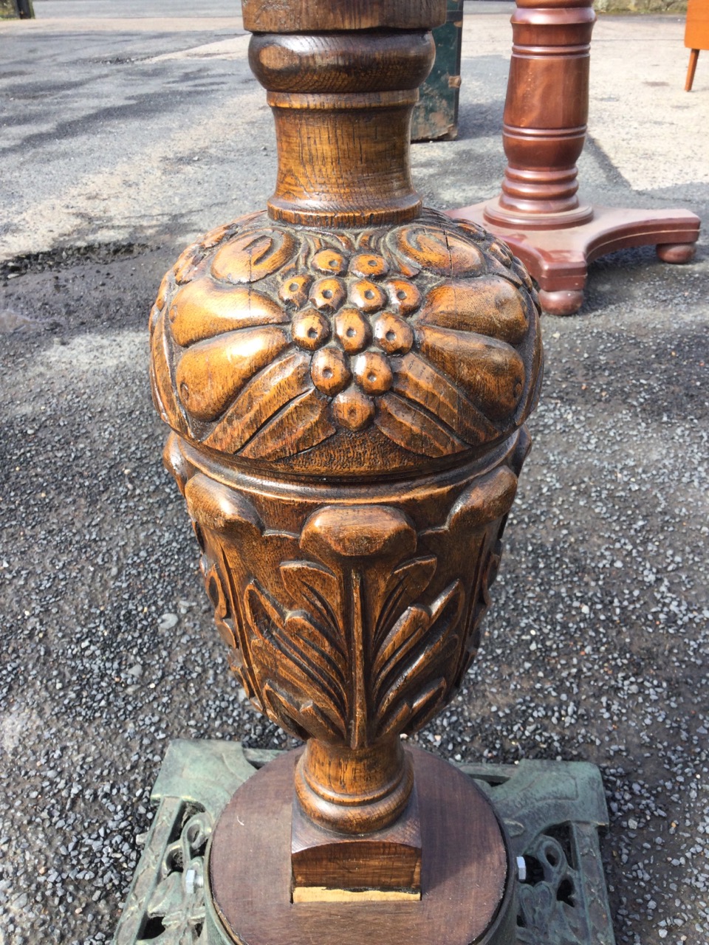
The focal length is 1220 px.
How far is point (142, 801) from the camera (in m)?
1.019
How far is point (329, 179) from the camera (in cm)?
62.3
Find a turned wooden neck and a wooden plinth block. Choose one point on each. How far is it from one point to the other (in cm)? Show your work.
Turned wooden neck: pixel (343, 122), depth ≈ 60.7 cm
Wooden plinth block: pixel (357, 860), depth ≈ 79.5 cm
Gap in the image plane ≈ 42.6 cm
Depth gap = 79.5 - 60.7 = 18.8 cm
Distance = √(gap in the image plane² + depth gap²) = √(42.6² + 18.8²) = 46.6 cm
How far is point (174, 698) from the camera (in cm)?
113.0
